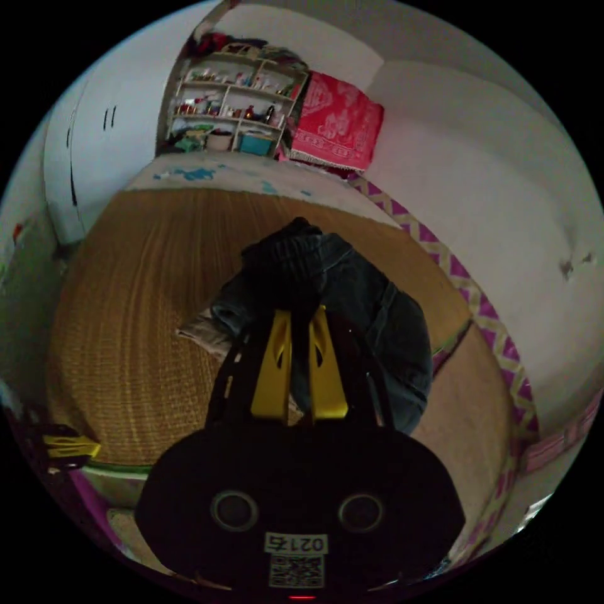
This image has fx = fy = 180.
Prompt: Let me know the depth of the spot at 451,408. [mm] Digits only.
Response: 438

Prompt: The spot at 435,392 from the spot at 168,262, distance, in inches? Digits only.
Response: 34.9

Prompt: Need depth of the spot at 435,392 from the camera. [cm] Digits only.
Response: 45.3

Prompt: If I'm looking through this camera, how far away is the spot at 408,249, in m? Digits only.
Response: 1.125

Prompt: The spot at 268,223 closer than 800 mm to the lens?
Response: yes

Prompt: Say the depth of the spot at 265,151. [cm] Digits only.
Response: 152.1

